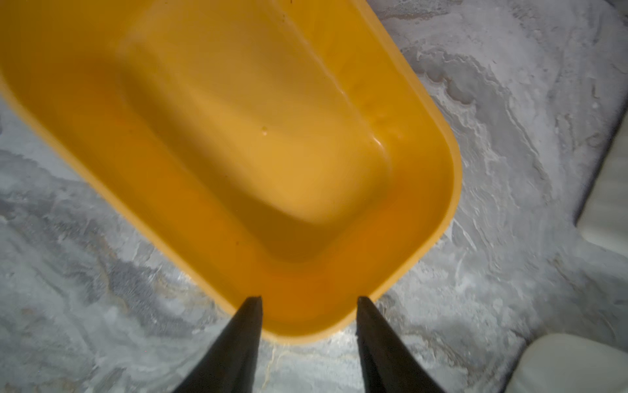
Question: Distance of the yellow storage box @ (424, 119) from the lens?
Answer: Approx. 13.3 cm.

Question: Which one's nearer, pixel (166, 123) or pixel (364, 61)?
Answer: Pixel (364, 61).

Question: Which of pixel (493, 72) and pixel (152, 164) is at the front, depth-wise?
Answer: Pixel (152, 164).

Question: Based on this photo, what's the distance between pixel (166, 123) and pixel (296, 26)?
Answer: Approx. 12.4 cm.

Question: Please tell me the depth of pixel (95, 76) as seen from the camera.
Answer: Approx. 15.1 cm.

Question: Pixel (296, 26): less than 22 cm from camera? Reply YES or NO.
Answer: YES.

